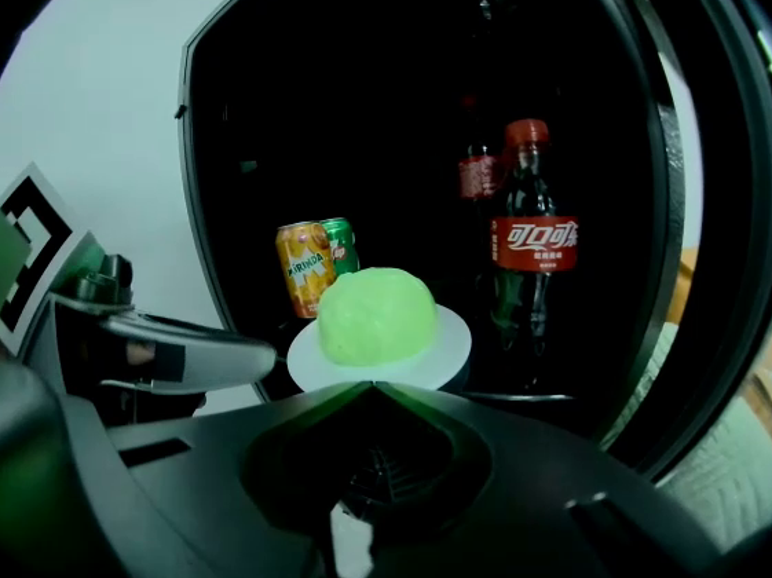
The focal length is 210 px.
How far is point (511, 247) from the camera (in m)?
0.12
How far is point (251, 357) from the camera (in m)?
0.12
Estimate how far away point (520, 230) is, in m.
0.11
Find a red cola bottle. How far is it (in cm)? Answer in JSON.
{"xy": [531, 240], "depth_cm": 10.5}
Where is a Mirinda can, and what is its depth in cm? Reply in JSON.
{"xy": [302, 244], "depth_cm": 22.3}
